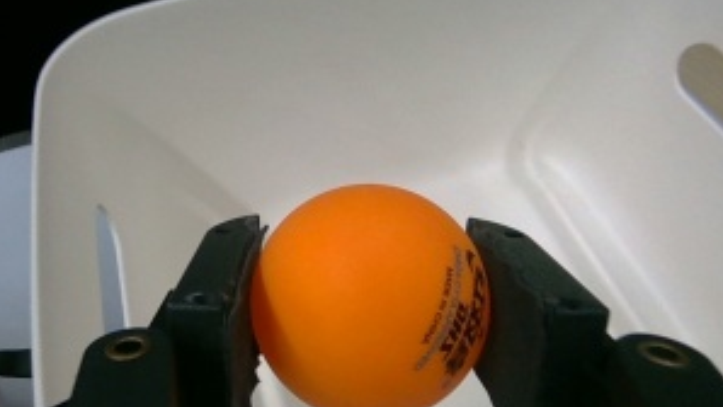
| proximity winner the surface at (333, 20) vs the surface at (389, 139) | the surface at (333, 20) |
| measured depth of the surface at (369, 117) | 273 mm |
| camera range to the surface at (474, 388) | 255 mm |
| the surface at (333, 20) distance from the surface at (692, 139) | 168 mm |
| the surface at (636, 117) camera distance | 273 mm |
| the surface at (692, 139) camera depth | 250 mm |
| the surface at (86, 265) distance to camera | 153 mm |
